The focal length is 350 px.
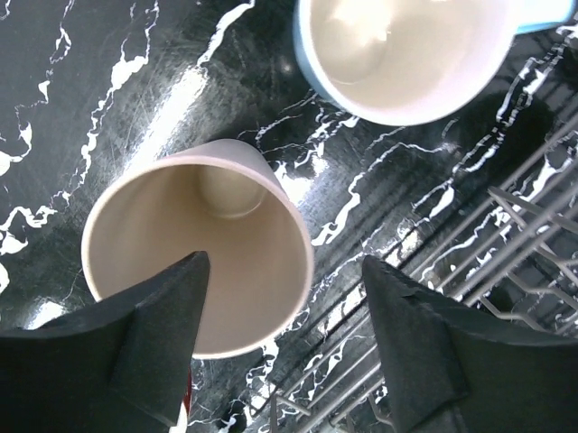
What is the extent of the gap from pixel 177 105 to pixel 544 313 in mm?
357

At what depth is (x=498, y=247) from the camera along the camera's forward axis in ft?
0.948

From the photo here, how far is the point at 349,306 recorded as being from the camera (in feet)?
0.982

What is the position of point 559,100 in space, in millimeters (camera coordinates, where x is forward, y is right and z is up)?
(249, 192, 85)

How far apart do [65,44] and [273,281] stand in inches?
7.67

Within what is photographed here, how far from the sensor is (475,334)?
6.8 cm

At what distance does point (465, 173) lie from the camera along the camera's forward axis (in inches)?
10.38

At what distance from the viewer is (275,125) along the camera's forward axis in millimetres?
241

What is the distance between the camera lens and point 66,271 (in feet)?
0.885

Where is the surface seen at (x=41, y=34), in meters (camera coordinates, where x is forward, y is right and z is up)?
(0.212, -0.151, 0.113)

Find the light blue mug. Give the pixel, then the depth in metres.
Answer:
[407, 55], 0.190 metres

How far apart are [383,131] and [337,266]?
11.0cm

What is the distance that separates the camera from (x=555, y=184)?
0.272m

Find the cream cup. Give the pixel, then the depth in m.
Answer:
[242, 270], 0.199 m

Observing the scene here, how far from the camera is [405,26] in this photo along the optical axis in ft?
0.661

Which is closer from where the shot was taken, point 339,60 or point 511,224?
point 339,60

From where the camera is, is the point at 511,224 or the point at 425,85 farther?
the point at 511,224

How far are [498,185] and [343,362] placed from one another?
0.199 m
